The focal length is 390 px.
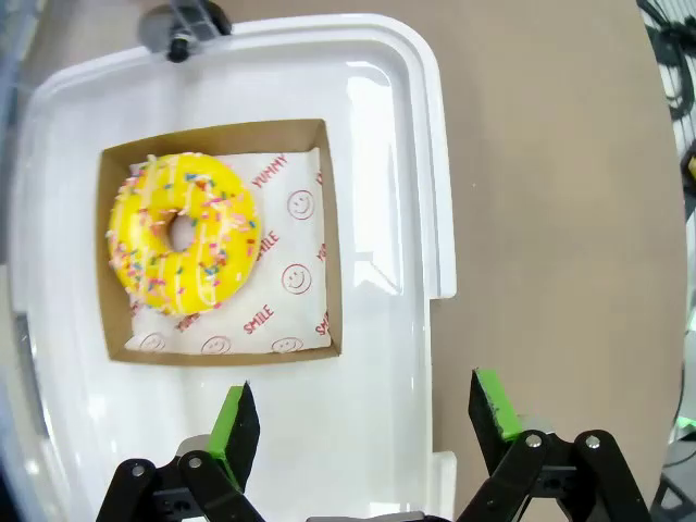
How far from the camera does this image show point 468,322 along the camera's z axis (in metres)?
0.25

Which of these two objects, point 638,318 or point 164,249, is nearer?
point 164,249

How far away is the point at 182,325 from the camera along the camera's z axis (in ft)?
0.76

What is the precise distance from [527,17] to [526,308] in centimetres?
23.1

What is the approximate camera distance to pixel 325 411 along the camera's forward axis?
23.9 centimetres

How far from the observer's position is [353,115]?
0.23 m

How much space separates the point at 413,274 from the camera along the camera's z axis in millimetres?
229

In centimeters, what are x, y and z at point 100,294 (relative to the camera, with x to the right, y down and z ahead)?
(-14.7, 1.7, 20.3)

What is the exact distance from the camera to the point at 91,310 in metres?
0.23

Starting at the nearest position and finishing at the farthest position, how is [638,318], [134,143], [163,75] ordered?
[134,143]
[163,75]
[638,318]

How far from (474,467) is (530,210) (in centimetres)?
18.7

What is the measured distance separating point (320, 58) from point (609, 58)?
9.94 inches

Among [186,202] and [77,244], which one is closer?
[186,202]

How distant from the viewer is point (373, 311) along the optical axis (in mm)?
238

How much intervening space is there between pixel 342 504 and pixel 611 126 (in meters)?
0.35

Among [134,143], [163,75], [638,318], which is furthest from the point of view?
[638,318]

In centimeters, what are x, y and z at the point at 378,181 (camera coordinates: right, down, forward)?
(2.0, -5.2, 23.7)

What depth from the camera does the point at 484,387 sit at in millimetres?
120

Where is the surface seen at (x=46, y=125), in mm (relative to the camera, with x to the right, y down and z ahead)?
(-232, -108, 226)

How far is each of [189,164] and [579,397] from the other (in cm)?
31.4

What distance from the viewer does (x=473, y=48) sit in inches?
9.72

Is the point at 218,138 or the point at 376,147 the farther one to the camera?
the point at 376,147

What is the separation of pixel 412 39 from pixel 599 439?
23.3 cm
